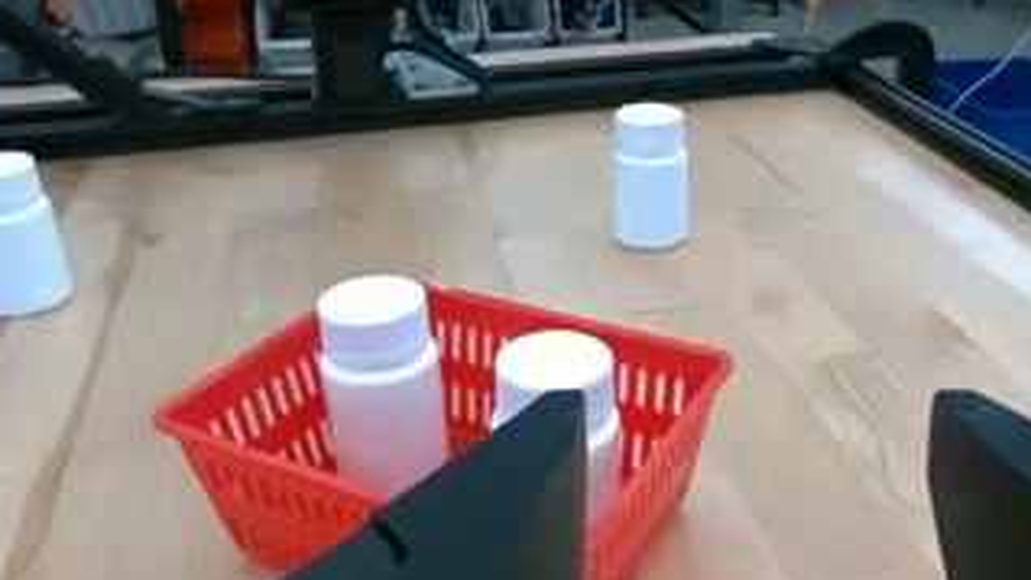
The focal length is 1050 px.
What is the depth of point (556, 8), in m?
2.25
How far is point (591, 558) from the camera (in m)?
0.28
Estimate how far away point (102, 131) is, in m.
0.68
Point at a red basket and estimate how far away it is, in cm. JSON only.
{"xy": [212, 422], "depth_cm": 33.1}
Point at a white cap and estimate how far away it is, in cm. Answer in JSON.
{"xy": [371, 315], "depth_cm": 33.9}
